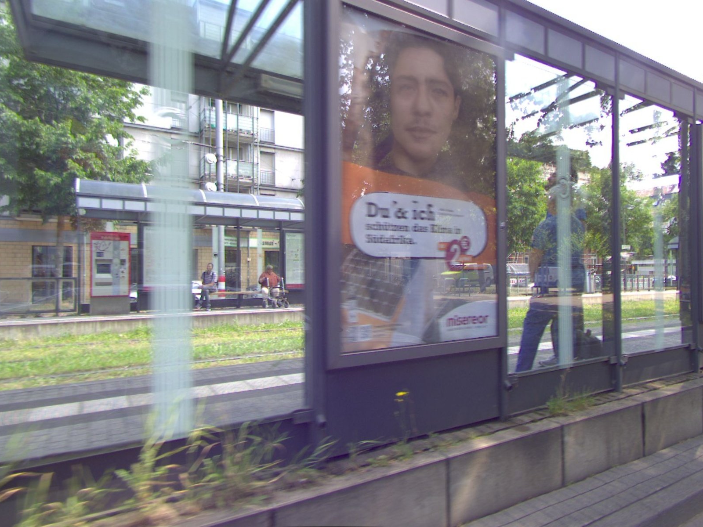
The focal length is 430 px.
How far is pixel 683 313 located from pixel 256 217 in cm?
1109

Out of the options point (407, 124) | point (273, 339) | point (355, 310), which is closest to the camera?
point (355, 310)

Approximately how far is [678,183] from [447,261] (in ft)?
10.3

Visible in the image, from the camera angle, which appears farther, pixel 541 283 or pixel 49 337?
pixel 49 337

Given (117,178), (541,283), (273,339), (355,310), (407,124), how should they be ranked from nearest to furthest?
1. (355,310)
2. (407,124)
3. (541,283)
4. (273,339)
5. (117,178)

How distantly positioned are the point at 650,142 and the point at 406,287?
121 inches

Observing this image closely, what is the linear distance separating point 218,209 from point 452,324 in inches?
365

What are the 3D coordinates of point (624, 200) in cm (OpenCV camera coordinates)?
(2434, -545, 3964)

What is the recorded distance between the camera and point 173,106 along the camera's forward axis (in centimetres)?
182

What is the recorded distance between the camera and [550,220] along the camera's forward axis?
3.57 m

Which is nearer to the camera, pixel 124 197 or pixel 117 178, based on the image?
pixel 124 197

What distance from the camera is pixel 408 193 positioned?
2448 millimetres

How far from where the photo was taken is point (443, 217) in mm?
2629

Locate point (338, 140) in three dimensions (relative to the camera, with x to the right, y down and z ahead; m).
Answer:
(-0.07, -0.60, 2.19)

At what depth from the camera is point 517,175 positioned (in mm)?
31793

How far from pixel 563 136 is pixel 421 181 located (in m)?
1.48

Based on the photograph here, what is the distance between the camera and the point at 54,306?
1053 cm

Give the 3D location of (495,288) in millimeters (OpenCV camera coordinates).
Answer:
(910, 152, 2774)

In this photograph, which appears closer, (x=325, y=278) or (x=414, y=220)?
(x=325, y=278)

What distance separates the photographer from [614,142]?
3614 mm

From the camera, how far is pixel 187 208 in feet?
6.08

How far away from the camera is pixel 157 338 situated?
834 centimetres

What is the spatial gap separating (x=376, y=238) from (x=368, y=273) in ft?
0.60
